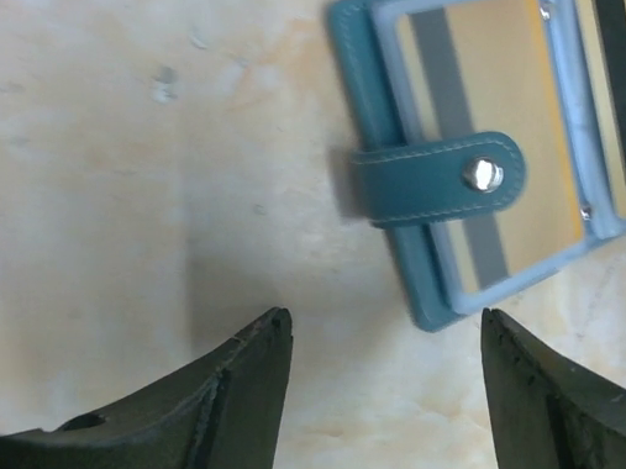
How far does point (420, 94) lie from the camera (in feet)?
0.50

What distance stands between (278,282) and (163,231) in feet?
0.11

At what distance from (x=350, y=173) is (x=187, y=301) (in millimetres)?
59

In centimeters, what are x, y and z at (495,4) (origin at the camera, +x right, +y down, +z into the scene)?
(5.7, -7.2, 16.1)

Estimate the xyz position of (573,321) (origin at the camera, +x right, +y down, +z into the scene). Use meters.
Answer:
(0.101, 0.034, 0.196)

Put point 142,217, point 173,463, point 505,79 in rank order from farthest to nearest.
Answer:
point 505,79 → point 142,217 → point 173,463

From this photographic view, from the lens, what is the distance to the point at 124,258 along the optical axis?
0.14 m

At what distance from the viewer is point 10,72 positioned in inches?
5.12

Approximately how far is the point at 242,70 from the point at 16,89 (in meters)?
0.05

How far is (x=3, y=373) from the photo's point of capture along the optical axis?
134mm

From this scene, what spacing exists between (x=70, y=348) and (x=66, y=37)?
0.07 meters

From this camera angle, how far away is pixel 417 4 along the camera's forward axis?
0.15 metres

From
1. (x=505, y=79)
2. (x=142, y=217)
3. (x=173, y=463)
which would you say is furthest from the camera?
(x=505, y=79)

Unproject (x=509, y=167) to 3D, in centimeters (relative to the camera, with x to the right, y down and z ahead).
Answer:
(5.8, -2.0, 15.2)

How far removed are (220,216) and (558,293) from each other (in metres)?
0.13

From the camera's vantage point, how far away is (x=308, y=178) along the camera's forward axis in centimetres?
15.5

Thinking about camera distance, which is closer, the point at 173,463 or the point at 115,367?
the point at 173,463

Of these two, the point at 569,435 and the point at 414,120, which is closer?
the point at 569,435

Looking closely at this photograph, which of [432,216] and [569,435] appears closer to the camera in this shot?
[569,435]

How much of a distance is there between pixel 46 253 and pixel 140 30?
0.06 meters

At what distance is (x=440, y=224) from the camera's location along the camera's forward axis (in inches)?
6.23

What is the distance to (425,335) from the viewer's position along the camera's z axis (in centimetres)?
17.2

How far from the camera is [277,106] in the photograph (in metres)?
0.15
